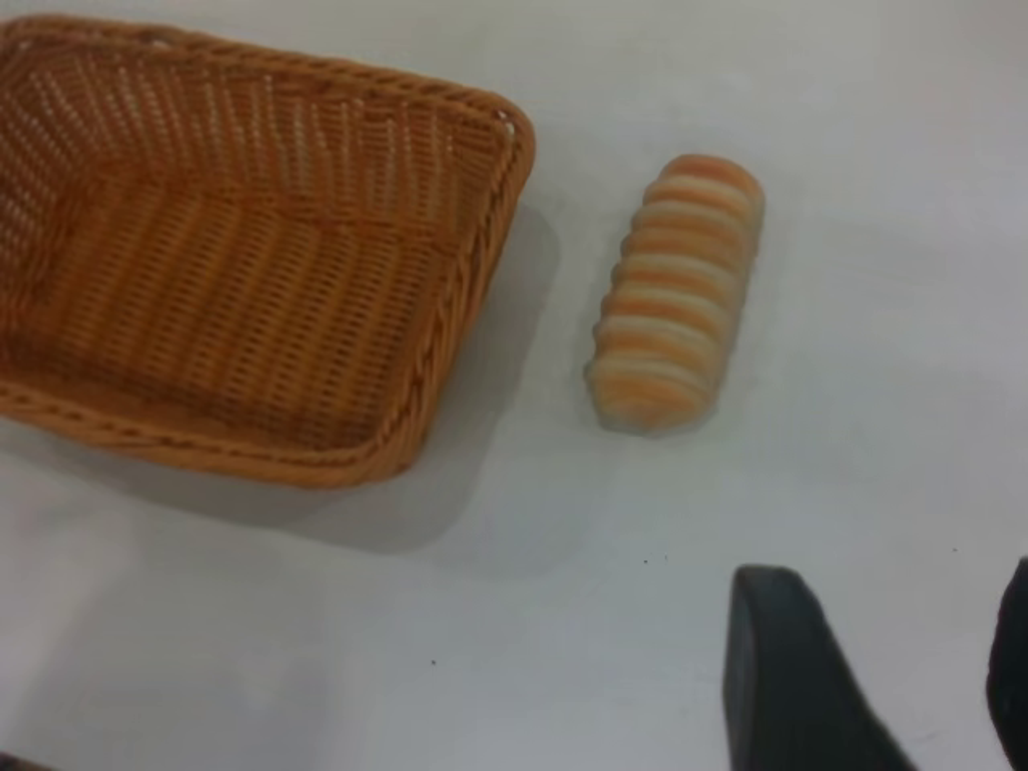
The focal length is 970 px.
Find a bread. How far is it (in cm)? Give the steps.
Pixel: (675, 289)
Edge pixels: (636, 431), (717, 157)
Apparent size = sqrt((717 - 636)^2 + (431 - 157)^2) = 286 px
Actual size: about 14.4 cm
Depth = focal length * actual size / apparent size = 970 * 14.4 / 286 = 48.8 cm
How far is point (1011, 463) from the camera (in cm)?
43.9
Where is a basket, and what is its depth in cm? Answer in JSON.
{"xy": [482, 241], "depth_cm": 42.9}
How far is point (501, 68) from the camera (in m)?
0.579
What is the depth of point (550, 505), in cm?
45.9
